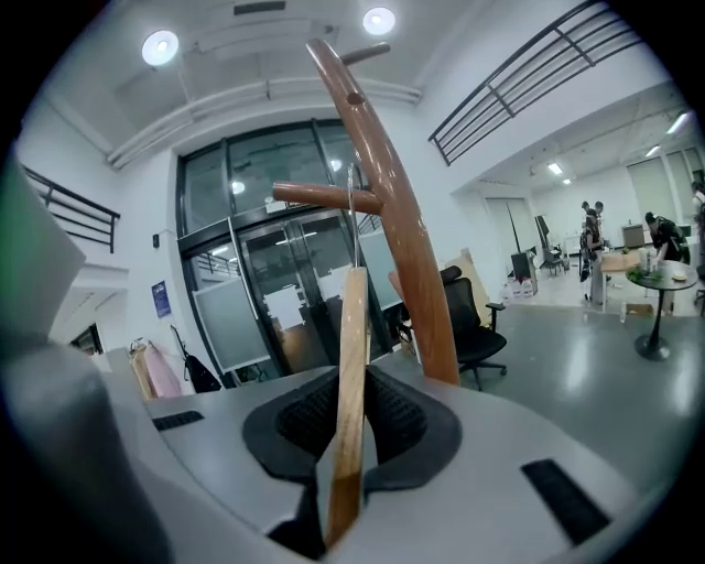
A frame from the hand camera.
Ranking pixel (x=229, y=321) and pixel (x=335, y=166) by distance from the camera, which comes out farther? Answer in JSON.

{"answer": "pixel (x=335, y=166)"}

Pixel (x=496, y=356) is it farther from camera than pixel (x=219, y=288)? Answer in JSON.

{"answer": false}

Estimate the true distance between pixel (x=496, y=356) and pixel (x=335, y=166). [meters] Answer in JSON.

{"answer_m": 3.92}

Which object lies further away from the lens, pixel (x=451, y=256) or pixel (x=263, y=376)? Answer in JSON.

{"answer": "pixel (x=451, y=256)"}

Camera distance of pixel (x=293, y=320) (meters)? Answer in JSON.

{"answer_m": 2.39}

